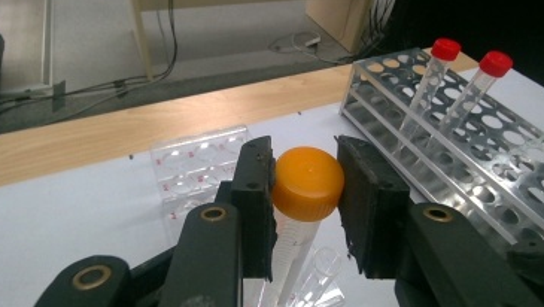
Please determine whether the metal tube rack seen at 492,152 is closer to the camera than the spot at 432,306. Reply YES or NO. NO
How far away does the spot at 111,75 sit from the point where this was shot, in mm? 1589 mm
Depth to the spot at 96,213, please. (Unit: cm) 28.0 cm
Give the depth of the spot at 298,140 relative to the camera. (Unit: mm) 368 mm
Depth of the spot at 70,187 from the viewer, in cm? 29.6 cm
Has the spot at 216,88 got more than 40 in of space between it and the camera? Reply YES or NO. YES
